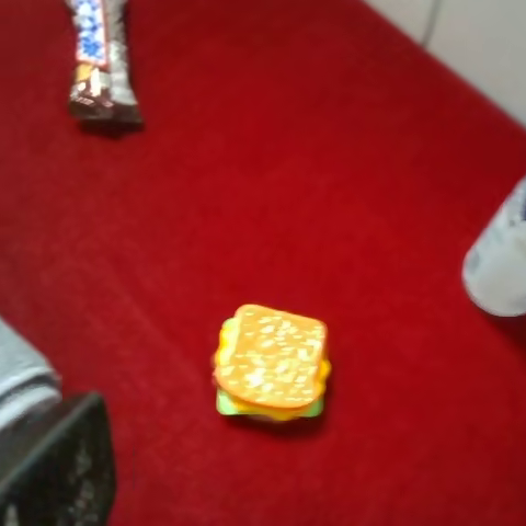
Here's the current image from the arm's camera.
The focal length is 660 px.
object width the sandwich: 6 centimeters
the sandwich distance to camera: 34 centimeters
